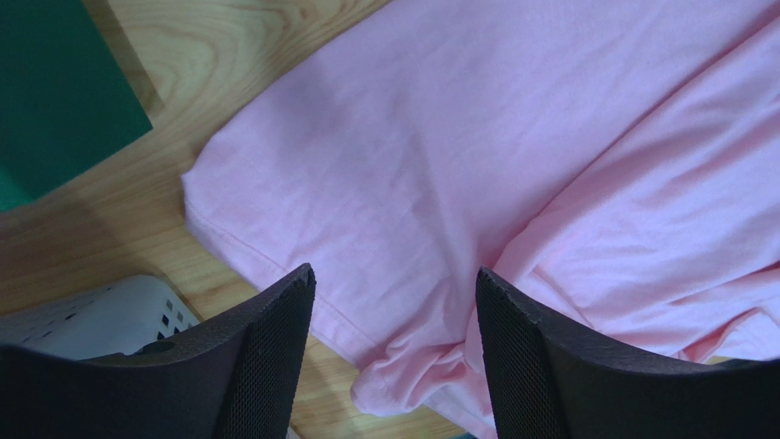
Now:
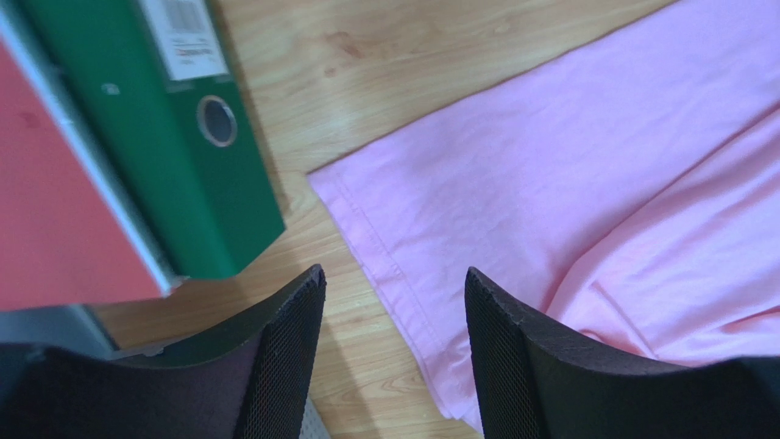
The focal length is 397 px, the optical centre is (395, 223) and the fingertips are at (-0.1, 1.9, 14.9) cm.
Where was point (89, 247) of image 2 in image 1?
out of view
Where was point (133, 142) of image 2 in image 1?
out of view
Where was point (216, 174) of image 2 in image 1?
out of view
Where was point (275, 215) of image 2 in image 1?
[135, 109]
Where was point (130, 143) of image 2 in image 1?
out of view
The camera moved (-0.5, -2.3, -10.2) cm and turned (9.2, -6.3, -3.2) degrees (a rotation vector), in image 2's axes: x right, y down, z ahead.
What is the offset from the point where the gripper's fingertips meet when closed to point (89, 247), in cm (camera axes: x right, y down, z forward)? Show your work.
In image 1: out of view, so can't triangulate
Estimated depth ≈ 24.0 cm
Right of the camera ≈ -18.8 cm
Down from the camera ≈ 1.4 cm
From the fingertips = (right, down, depth) - fingertips = (-18.8, 1.4, 24.0) - (-0.1, 1.9, 14.9) = (-18.7, -0.5, 9.1) cm
Between the fingers? no
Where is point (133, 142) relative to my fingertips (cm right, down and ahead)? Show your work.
In image 1: out of view, so can't triangulate
Estimated depth ≈ 21.3 cm
Right of the camera ≈ -14.2 cm
Down from the camera ≈ -4.4 cm
From the fingertips = (right, down, depth) - fingertips = (-14.2, -4.4, 21.3) - (-0.1, 1.9, 14.9) = (-14.1, -6.3, 6.4) cm
Between the fingers? no
